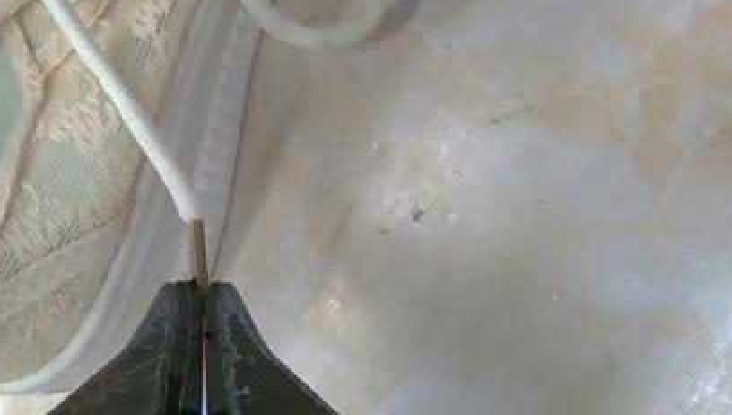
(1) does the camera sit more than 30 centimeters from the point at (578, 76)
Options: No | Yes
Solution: No
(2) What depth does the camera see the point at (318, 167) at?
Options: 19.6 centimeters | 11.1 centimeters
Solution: 19.6 centimeters
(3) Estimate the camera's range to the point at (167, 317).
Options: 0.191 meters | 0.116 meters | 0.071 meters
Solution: 0.116 meters
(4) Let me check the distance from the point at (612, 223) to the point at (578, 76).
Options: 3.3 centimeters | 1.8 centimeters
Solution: 3.3 centimeters
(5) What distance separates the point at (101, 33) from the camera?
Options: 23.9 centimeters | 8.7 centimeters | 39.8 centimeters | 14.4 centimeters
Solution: 14.4 centimeters
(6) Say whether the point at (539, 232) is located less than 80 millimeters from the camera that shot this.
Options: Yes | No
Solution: No
